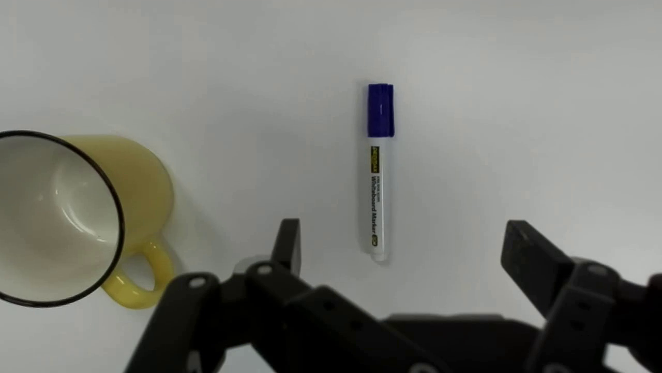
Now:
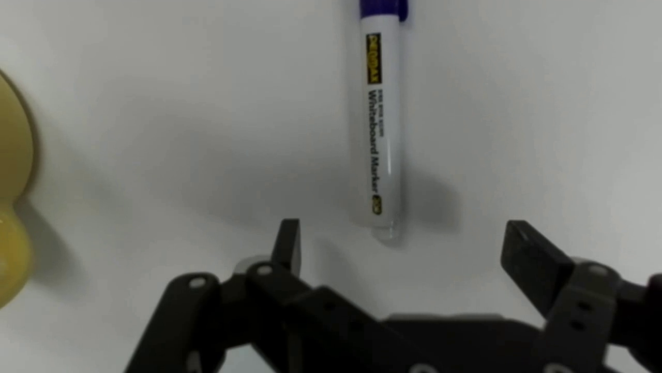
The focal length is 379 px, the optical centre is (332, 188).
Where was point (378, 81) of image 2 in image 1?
[377, 171]
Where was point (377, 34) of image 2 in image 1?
[377, 147]
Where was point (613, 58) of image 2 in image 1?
[510, 159]
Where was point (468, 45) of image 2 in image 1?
[428, 150]
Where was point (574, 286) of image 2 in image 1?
on the gripper
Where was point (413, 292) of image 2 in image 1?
[396, 294]
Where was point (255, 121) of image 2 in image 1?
[304, 189]
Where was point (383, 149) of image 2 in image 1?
[379, 209]
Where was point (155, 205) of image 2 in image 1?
[240, 238]
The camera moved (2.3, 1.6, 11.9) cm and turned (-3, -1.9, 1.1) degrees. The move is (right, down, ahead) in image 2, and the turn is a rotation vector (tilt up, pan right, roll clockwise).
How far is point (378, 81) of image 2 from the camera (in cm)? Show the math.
Match in image 1: (377, 171)
Lens distortion: small
Without the rotation = (377, 171) rotated by (3, 1.9, -1.1) degrees = (389, 150)
Parallax in y = 150 − 81 = 69 px
Pixels from centre = 150 − 188 = -38 px
Depth = (focal length × move down − pixels from centre × move ahead) / parallax = (379 × 1.6 − (-38) × 11.9) / 69 = (606.4 − (-452.2)) / 69 = 1058.6 / 69 = 15.3 cm
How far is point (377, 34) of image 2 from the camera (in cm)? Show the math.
Match in image 1: (377, 147)
Lens distortion: small
Without the rotation = (377, 147) rotated by (3, 1.9, -1.1) degrees = (389, 126)
Parallax in y = 126 − 34 = 92 px
Pixels from centre = 126 − 188 = -62 px
Depth = (focal length × move down − pixels from centre × move ahead) / parallax = (379 × 1.6 − (-62) × 11.9) / 92 = (606.4 − (-737.8)) / 92 = 1344.2 / 92 = 14.6 cm
